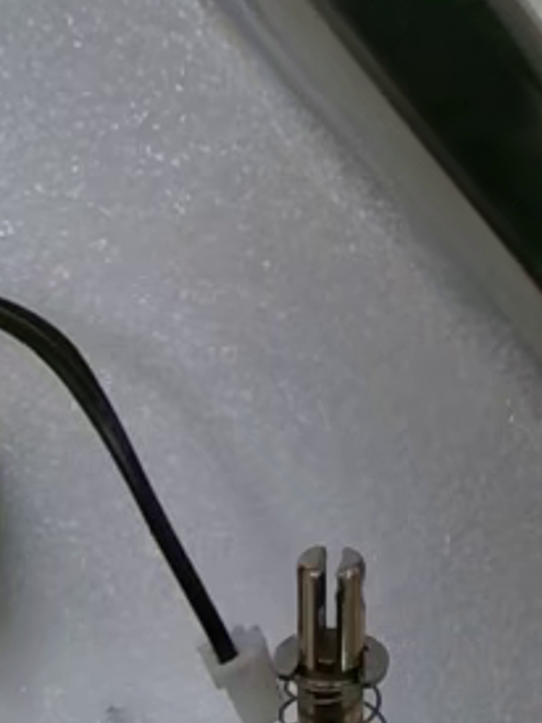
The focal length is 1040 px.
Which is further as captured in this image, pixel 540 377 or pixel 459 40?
pixel 540 377

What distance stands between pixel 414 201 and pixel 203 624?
0.06 m

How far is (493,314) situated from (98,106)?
0.05 meters

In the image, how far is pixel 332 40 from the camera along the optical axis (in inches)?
3.16

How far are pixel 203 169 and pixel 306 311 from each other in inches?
0.73

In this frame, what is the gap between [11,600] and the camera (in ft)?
0.42

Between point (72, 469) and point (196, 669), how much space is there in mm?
31

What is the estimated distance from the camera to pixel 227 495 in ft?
0.40

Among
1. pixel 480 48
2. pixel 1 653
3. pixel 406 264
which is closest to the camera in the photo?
pixel 480 48

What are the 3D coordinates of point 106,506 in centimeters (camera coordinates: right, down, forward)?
(-1.9, 1.7, 12.3)

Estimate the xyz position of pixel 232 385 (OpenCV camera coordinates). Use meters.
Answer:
(-0.004, 0.003, 0.116)

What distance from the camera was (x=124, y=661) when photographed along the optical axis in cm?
13.0

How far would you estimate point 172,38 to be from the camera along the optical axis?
0.10m

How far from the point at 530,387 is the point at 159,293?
42 mm

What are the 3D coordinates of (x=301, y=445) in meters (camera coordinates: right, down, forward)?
(0.004, 0.010, 0.118)

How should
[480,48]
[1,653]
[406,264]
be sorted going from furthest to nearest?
[1,653] > [406,264] > [480,48]

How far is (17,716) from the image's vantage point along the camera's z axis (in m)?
0.13

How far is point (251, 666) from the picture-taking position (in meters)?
0.13

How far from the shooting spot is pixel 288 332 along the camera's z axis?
0.373 ft

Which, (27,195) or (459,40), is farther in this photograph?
(27,195)

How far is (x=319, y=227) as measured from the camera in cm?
11.0
